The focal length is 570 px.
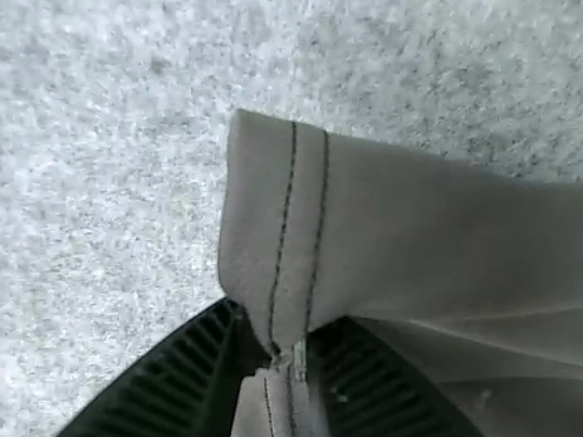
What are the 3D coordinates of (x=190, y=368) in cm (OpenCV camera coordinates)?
(-1.8, 2.7, 10.2)

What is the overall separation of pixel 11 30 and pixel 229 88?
0.052 metres

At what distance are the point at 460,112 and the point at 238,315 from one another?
0.074 meters

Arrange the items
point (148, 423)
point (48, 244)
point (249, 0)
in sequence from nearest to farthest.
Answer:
point (148, 423), point (249, 0), point (48, 244)

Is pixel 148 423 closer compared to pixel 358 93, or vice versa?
pixel 148 423

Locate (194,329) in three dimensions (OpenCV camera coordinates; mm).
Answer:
(-19, 22, 114)

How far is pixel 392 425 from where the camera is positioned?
88 mm

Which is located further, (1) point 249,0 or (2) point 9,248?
(2) point 9,248

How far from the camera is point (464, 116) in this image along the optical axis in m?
0.141

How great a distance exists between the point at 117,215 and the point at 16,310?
0.156ft

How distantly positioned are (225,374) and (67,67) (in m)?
0.084

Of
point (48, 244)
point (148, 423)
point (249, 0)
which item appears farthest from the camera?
point (48, 244)

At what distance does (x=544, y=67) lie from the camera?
138mm

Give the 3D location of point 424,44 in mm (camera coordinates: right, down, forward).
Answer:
(32, -41, 136)

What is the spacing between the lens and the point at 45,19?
0.134 meters

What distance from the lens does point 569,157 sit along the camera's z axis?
5.88 inches

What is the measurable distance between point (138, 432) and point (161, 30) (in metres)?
0.090

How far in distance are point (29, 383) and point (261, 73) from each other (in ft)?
0.416

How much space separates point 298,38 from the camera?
5.22 inches

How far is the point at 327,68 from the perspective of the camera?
0.444ft

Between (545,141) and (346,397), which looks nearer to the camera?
(346,397)

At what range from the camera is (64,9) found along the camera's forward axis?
0.133m

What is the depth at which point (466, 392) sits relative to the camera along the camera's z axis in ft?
0.480
